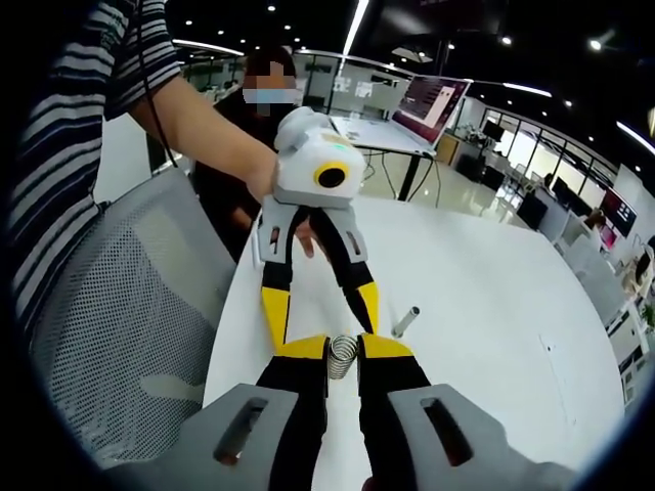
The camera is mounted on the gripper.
Depth reading at the spot at pixel column 299, row 213? Use m. 0.196 m
Depth reading at the spot at pixel column 407, row 222? Use m. 0.495 m
Depth reading at the spot at pixel column 373, row 142? Use m. 0.491 m
Depth reading at the spot at pixel column 299, row 313? Use m. 0.267 m
Depth reading at the spot at pixel column 453, row 98? Use m. 0.423 m
Depth reading at the spot at pixel column 308, row 77? Use m. 4.253 m
